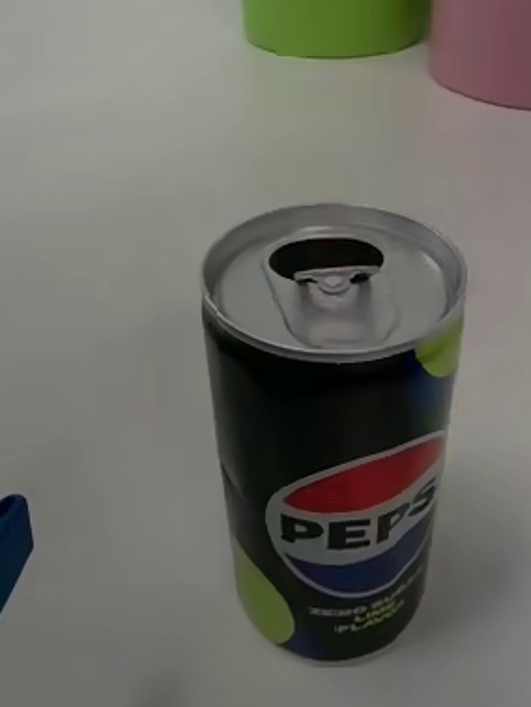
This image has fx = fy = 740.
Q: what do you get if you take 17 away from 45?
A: 45 minus 17 is 28.
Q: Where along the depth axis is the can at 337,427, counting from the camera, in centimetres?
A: 13.5
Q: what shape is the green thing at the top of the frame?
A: It looks round, with a curved bottom edge like a cup or cylinder.
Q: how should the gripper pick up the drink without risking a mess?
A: Grip it gently around the sides and keep it upright, since it may still have liquid inside.
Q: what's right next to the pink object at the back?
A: a green object
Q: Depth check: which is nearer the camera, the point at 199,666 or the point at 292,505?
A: point at 292,505
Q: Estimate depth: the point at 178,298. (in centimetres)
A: 31.2
